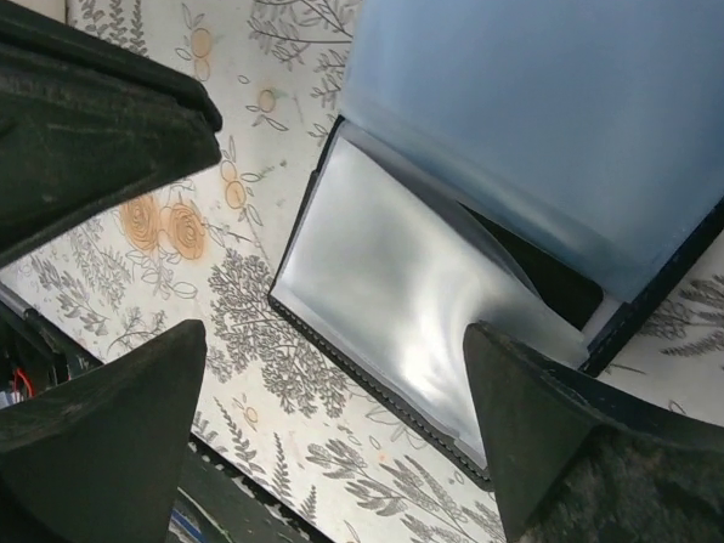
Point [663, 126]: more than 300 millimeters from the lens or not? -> no
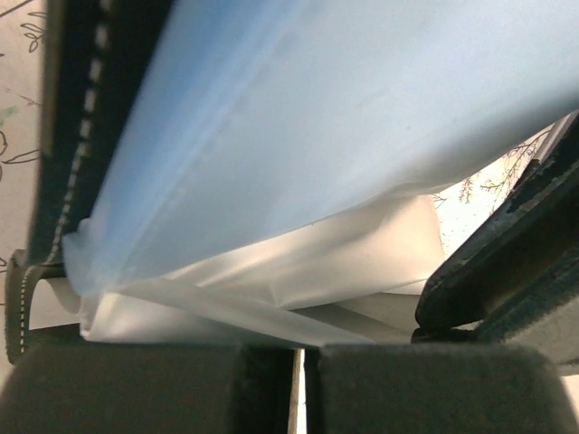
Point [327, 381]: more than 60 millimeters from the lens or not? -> no
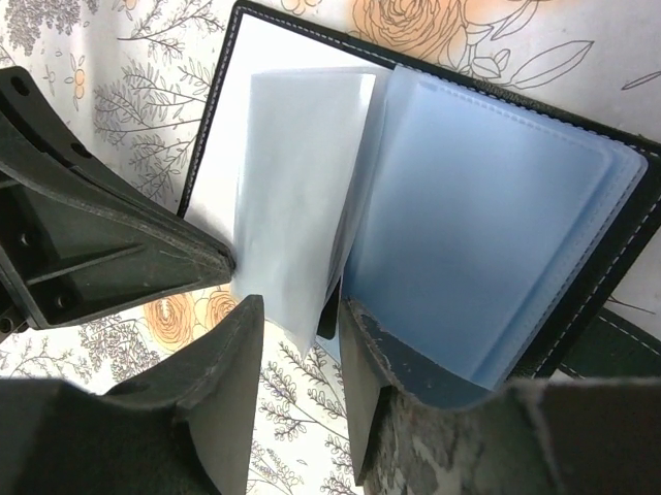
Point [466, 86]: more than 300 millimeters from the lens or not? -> no
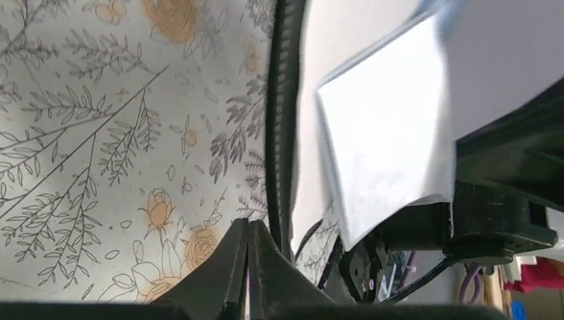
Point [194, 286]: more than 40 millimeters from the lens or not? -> yes
